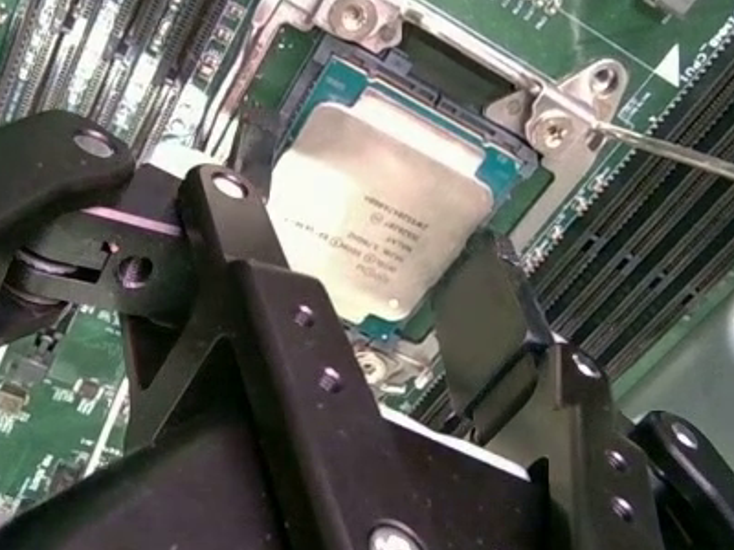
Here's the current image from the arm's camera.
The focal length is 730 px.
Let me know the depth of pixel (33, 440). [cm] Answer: Somewhere near 19.0 cm.
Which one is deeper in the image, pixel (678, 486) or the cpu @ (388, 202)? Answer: The cpu @ (388, 202) is further away.
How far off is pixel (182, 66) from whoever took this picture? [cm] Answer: Estimated at 13.6 cm.
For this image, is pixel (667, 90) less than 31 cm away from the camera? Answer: yes
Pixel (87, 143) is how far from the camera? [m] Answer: Roughly 0.102 m.
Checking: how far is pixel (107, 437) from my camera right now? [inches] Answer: The depth is 7.5 in.
